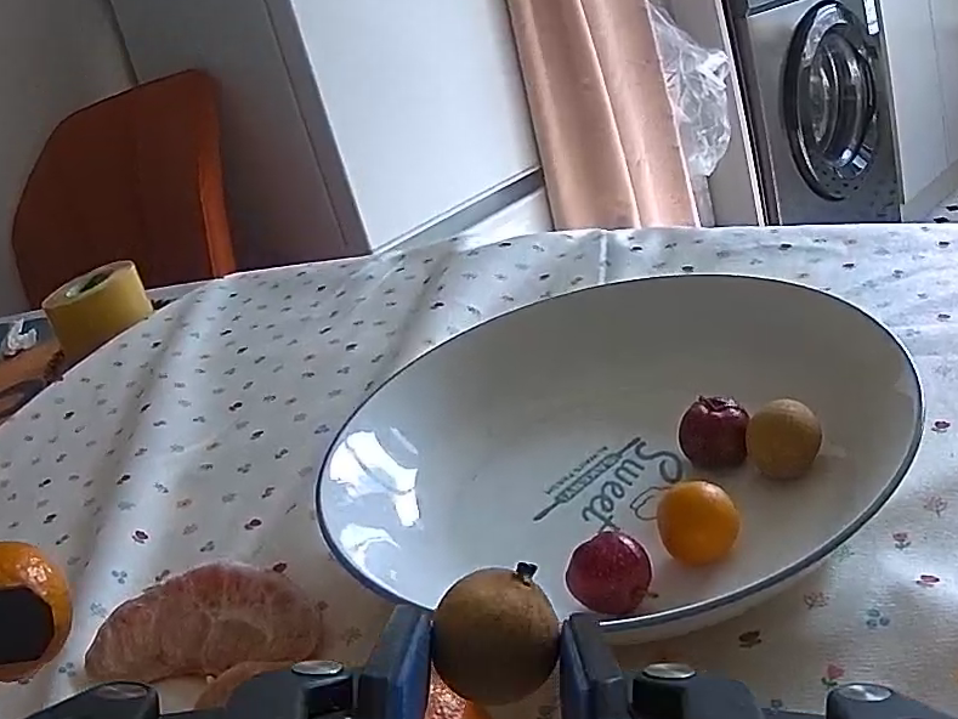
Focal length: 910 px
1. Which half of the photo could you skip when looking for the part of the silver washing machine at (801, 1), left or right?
Left
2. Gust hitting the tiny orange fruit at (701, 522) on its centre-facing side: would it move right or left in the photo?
Right
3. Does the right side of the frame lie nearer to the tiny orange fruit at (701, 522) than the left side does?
Yes
